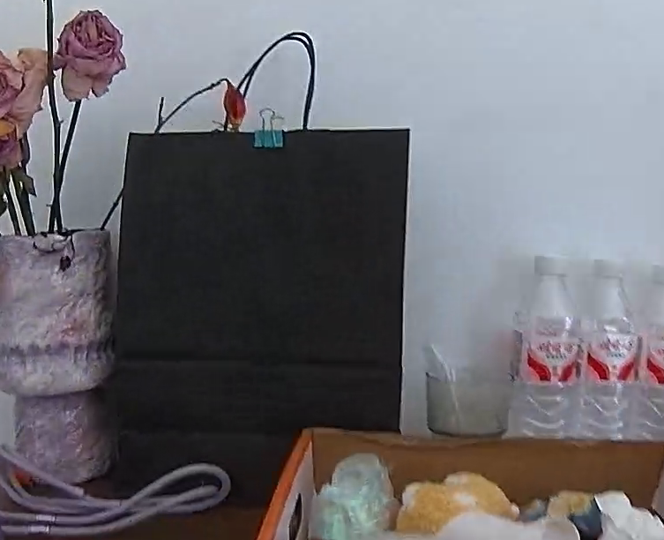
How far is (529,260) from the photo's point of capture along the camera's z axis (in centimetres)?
64.0

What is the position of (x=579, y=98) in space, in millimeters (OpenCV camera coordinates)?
(246, -184, 629)

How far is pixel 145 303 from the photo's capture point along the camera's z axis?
555mm

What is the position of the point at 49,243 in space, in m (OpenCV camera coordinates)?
(-0.249, -0.032, 0.547)

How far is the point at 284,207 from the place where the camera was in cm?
54.9

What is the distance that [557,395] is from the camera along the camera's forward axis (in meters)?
0.59

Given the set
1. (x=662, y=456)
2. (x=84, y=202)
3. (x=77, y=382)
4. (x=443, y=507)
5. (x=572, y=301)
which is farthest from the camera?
(x=84, y=202)

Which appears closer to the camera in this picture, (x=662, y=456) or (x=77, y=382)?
(x=662, y=456)

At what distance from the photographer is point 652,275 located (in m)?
0.61

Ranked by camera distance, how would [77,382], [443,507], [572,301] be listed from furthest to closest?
[572,301]
[77,382]
[443,507]

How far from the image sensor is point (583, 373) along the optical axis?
0.59 metres

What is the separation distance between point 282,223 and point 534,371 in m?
0.27

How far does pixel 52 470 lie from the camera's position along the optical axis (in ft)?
1.86

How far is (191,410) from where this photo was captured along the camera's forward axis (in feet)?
1.81

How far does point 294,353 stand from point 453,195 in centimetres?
22.8

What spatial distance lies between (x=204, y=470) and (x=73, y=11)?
0.51m

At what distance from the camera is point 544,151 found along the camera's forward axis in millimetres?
634

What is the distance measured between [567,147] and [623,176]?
0.218 feet

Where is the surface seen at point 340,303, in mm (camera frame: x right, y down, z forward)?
(7, 28, 541)

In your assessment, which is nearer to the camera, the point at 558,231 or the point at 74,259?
the point at 74,259

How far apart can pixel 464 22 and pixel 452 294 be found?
0.28m

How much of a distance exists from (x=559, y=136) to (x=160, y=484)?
496 mm

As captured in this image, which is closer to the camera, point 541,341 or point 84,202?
point 541,341
